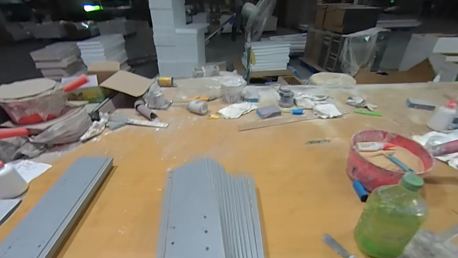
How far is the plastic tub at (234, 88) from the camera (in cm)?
116.2
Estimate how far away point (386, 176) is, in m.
0.589
